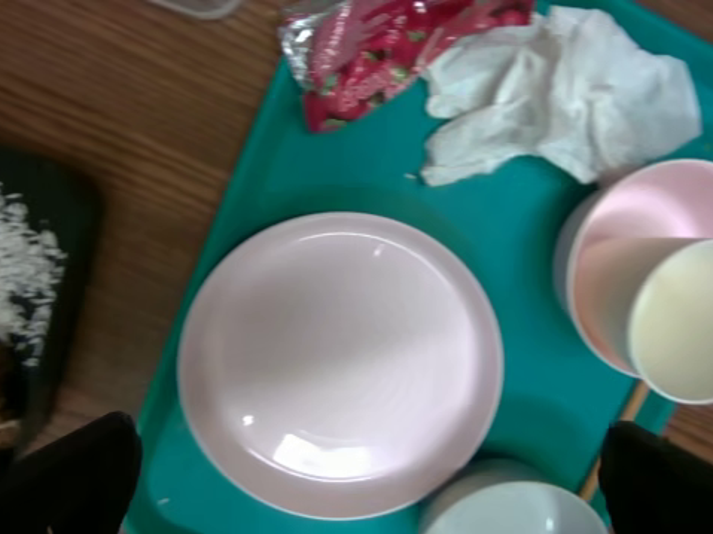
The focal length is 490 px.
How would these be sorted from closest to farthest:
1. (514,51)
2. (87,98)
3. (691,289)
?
(691,289) → (514,51) → (87,98)

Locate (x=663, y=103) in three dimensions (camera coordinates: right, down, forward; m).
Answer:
(0.178, -0.095, 0.272)

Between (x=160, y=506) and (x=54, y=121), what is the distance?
243mm

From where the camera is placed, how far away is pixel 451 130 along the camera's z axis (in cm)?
26.6

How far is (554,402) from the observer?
1.012 feet

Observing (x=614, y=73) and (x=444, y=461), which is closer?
(x=614, y=73)

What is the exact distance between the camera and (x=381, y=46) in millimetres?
248

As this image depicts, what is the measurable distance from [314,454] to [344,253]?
0.130 metres

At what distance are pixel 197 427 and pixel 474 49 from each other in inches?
10.40

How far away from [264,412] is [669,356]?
0.738 ft

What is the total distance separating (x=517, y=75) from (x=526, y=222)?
0.285 feet

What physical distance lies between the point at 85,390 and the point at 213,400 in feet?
0.263

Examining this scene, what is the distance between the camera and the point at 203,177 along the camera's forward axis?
28.5cm

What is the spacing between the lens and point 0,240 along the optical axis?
0.921ft

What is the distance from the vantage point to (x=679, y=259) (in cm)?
21.0

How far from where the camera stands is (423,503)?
1.025 feet

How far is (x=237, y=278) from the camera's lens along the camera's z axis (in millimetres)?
280

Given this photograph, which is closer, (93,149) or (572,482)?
(93,149)

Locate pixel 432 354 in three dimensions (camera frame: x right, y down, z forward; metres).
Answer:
(0.047, 0.054, 0.297)

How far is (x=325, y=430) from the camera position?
11.94 inches

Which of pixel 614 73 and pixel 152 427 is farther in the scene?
pixel 152 427

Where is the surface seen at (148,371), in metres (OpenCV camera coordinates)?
(-0.127, 0.064, 0.300)

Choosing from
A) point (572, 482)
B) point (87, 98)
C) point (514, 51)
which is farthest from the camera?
point (572, 482)
